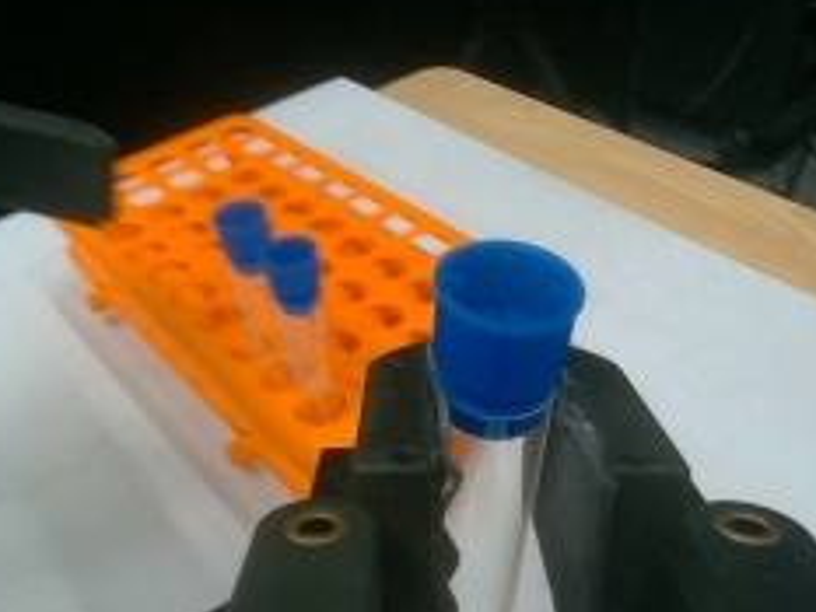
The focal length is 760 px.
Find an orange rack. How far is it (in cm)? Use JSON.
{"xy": [152, 260], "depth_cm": 33.6}
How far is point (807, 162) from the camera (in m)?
1.616
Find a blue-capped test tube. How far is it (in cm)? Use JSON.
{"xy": [292, 257], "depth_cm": 21.3}
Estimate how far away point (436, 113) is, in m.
0.562
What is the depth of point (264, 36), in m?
1.224
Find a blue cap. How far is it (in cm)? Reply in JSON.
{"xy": [509, 288], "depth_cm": 7.0}
